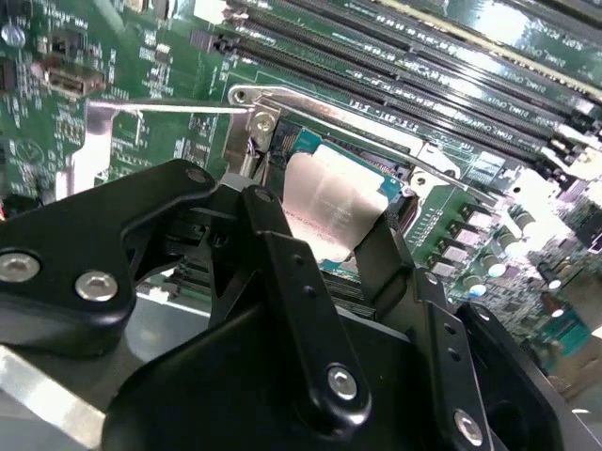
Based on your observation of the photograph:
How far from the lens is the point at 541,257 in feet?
0.600

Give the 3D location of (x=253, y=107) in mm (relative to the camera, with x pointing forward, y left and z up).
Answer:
(145, 18, 45)

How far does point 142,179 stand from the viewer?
95 mm

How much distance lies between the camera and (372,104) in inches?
5.70

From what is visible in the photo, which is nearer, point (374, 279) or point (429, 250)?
point (374, 279)

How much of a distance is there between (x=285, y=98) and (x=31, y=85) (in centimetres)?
10.5

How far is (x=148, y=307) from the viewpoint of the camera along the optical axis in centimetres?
20.0

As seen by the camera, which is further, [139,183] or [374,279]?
[374,279]

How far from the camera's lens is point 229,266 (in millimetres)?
112

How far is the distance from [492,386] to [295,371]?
68mm

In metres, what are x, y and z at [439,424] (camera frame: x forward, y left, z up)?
(0.067, -0.025, -0.037)

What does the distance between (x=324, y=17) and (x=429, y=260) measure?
0.397 feet

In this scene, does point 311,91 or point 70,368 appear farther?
point 311,91

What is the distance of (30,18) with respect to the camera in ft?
0.450

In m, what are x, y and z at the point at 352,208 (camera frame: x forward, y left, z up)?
(0.157, -0.022, 0.006)

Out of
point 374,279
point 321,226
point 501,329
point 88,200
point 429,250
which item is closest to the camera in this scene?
point 88,200

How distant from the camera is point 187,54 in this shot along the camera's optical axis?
14.1 centimetres

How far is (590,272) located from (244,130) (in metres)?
0.181

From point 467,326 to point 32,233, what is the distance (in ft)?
0.375

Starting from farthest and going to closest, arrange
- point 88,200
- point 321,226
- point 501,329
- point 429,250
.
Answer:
1. point 429,250
2. point 321,226
3. point 501,329
4. point 88,200

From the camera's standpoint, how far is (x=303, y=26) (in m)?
0.130

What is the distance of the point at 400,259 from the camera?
13.1 cm

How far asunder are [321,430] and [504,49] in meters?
0.139
